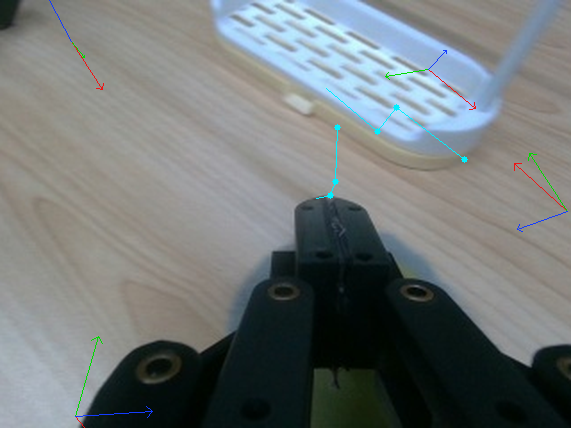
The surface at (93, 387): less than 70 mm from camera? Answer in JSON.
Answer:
{"answer": false}
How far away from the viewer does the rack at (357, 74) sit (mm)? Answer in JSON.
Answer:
{"answer_mm": 208}
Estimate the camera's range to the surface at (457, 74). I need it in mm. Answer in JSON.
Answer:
{"answer_mm": 201}
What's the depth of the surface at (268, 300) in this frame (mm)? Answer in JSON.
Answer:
{"answer_mm": 73}
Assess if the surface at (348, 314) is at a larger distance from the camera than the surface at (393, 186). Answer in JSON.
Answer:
{"answer": false}
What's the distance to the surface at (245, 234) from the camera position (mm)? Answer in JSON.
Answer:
{"answer_mm": 164}
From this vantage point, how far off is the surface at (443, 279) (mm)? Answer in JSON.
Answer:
{"answer_mm": 159}
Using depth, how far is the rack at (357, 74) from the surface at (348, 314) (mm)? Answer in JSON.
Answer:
{"answer_mm": 160}
